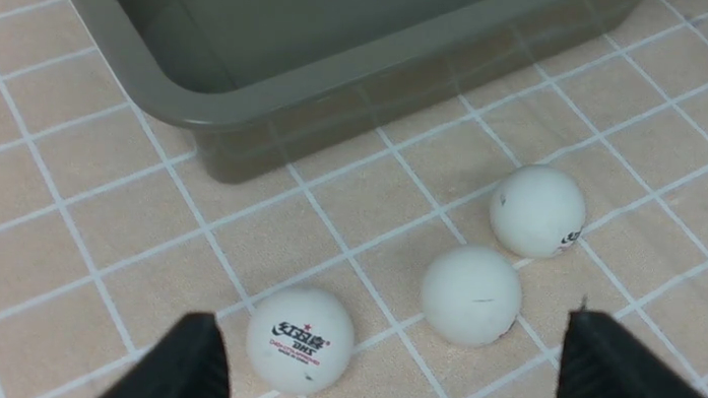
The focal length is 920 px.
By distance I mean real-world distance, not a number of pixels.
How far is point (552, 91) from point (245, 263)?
18.4cm

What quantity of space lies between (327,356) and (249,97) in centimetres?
9.4

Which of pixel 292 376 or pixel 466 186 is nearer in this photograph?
pixel 292 376

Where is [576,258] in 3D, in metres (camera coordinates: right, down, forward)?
(0.096, 0.026, 0.397)

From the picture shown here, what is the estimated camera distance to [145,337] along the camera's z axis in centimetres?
35.3

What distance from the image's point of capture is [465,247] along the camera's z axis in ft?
1.18

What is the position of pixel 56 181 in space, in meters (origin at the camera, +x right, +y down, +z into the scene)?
(-0.126, -0.008, 0.392)

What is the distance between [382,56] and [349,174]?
89mm

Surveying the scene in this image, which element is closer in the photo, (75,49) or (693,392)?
(693,392)

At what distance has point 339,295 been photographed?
37.3 cm

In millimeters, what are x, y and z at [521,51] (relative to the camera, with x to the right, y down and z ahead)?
(79, -70, 429)

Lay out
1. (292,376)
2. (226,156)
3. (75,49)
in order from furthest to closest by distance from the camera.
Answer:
1. (75,49)
2. (226,156)
3. (292,376)

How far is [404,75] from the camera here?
1.223 feet

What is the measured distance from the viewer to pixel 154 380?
0.10m

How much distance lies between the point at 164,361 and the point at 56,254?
0.944 feet

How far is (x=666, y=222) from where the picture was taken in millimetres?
414

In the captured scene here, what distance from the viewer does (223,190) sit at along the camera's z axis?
1.306ft

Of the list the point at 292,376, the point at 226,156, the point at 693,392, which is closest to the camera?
the point at 693,392

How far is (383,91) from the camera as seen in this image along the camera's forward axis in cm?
37.9

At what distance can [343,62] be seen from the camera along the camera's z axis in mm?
329

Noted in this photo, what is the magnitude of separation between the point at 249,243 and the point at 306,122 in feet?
0.18

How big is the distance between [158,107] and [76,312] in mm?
96

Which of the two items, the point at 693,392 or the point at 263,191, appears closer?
the point at 693,392
